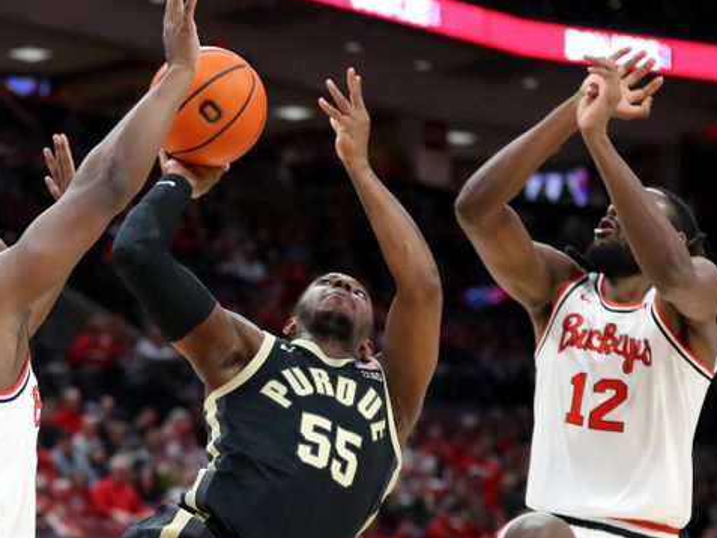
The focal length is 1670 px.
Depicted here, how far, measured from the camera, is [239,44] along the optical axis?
90.3 ft

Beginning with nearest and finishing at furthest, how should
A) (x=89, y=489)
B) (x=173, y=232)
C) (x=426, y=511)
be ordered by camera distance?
(x=173, y=232) → (x=89, y=489) → (x=426, y=511)

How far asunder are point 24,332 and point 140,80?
25.1 meters

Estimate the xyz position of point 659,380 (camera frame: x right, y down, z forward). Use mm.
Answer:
(1013, 378, 5671)

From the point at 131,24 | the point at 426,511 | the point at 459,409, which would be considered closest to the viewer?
the point at 426,511

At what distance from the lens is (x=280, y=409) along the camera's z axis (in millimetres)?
4870

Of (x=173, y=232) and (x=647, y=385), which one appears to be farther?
(x=647, y=385)

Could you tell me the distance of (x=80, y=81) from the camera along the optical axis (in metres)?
29.3

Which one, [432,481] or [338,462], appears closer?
[338,462]

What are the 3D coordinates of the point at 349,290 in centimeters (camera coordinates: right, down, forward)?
(-3, 7, 523)

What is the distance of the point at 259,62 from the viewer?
2788 cm

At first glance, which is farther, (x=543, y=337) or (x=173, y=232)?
(x=543, y=337)

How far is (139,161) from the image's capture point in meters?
4.27

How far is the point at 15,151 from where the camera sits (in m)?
22.5

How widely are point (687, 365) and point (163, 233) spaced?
6.53 ft

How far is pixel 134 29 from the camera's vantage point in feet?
88.2

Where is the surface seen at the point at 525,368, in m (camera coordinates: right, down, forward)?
(2.36, 1.42, 23.70)

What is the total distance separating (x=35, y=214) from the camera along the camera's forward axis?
20.7 meters

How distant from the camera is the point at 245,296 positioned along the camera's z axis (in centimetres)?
2123

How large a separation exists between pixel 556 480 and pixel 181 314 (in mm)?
1576

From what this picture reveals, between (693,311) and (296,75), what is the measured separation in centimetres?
2317

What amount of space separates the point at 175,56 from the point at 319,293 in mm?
1031

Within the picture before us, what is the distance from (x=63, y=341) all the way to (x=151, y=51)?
9.60 m
